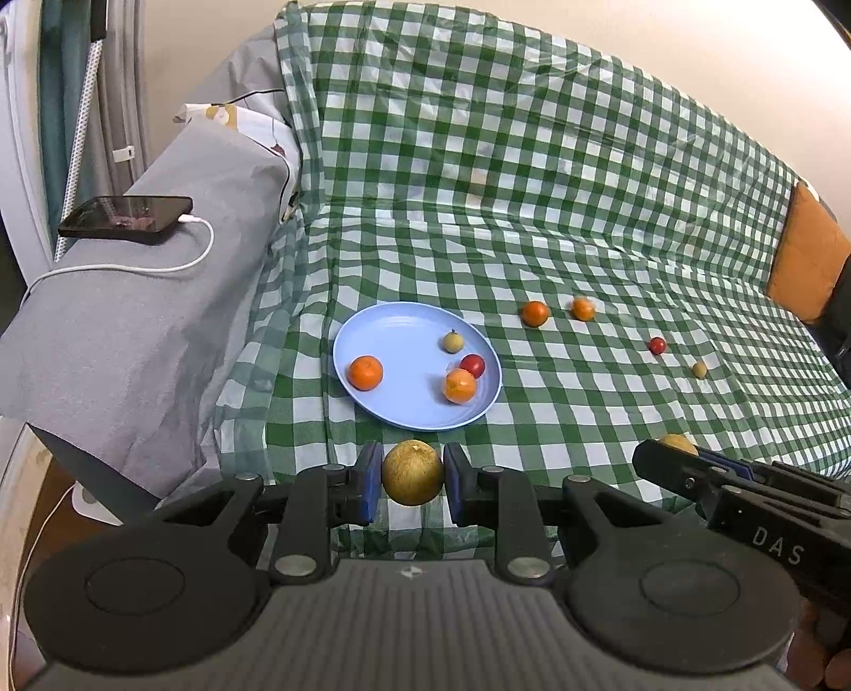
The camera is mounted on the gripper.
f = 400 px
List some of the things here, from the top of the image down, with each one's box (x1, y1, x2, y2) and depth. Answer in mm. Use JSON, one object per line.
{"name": "gray fabric cover", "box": [0, 119, 289, 497], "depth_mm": 240}
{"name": "black smartphone", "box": [59, 196, 193, 244], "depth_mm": 303}
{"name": "orange fruit", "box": [572, 297, 596, 322], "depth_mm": 588}
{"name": "orange fruit", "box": [521, 301, 550, 328], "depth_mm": 555}
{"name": "blue plate", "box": [333, 302, 502, 431], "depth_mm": 493}
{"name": "small tan fruit", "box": [443, 330, 464, 353], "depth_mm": 486}
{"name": "red round fruit", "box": [648, 336, 666, 356], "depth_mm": 572}
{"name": "red round fruit", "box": [459, 354, 485, 379], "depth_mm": 460}
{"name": "orange fruit", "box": [347, 356, 383, 391], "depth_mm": 416}
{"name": "orange fruit", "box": [443, 368, 476, 403], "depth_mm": 420}
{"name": "small tan fruit", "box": [381, 440, 444, 506], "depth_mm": 125}

